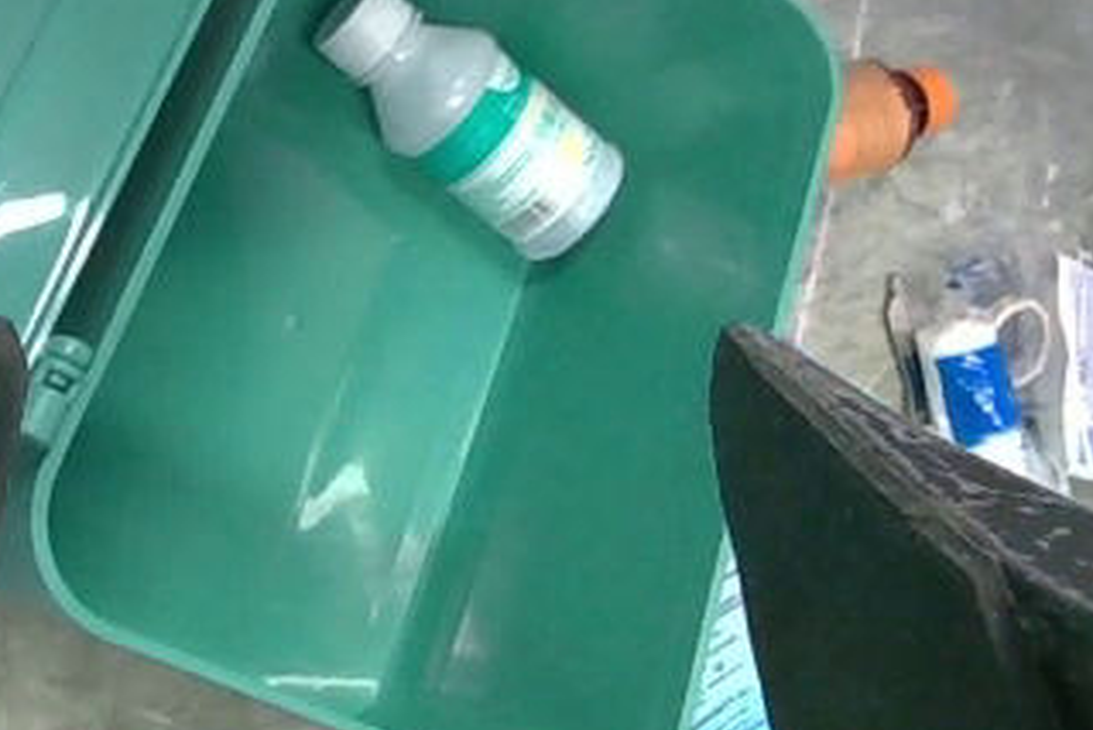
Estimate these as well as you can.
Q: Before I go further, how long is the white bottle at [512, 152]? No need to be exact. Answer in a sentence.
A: I'd guess 10 centimeters.
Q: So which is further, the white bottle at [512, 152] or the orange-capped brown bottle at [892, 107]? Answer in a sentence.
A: The orange-capped brown bottle, it's more distant.
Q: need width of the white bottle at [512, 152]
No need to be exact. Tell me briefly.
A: Probably around 4 centimeters.
